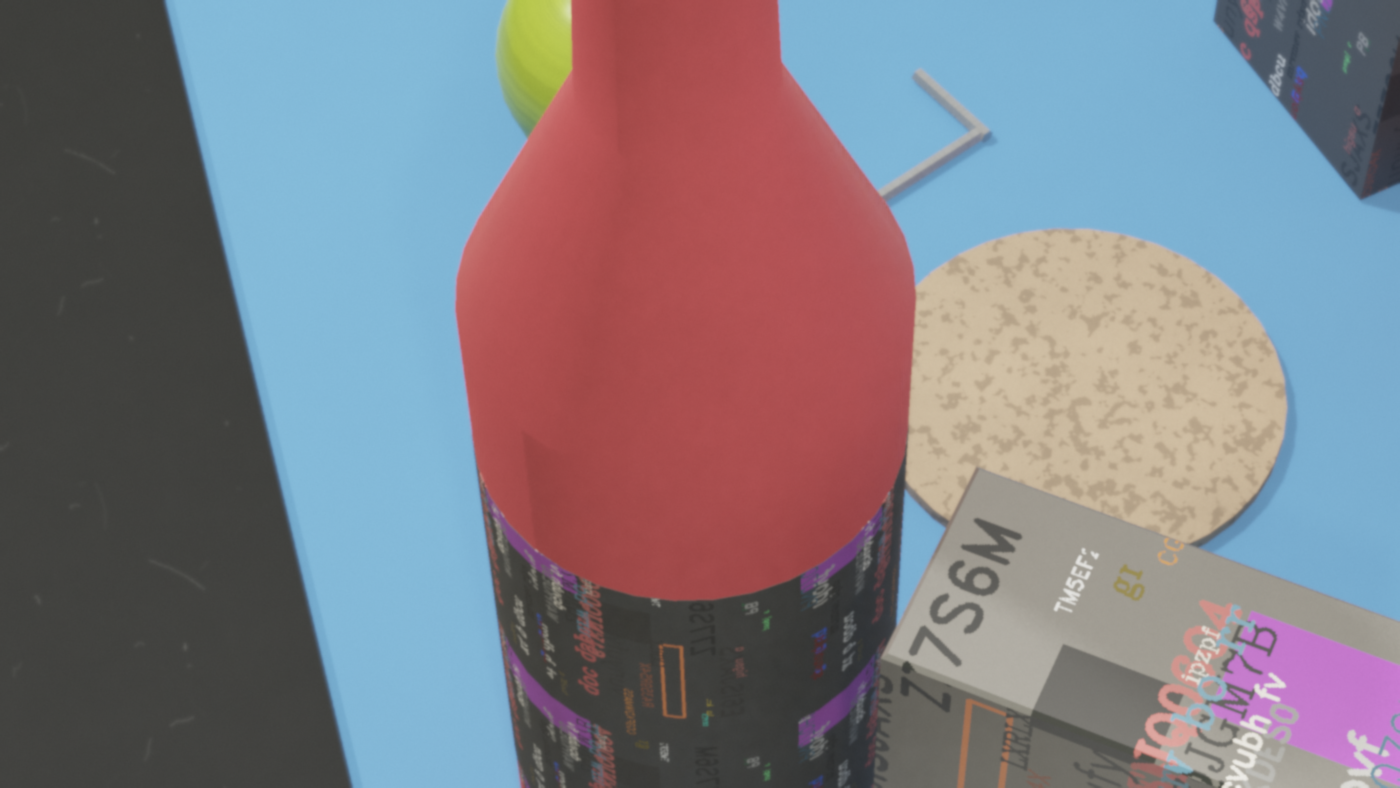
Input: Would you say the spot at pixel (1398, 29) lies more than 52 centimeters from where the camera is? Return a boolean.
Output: True
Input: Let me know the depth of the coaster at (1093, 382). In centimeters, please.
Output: Roughly 72.5 centimeters
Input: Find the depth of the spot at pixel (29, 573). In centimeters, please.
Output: Roughly 163.8 centimeters
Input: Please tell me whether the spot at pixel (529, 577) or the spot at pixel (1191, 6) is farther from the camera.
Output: The spot at pixel (1191, 6)
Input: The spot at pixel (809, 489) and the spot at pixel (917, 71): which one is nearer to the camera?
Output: The spot at pixel (809, 489)
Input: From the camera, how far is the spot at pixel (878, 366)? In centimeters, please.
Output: Roughly 50.0 centimeters
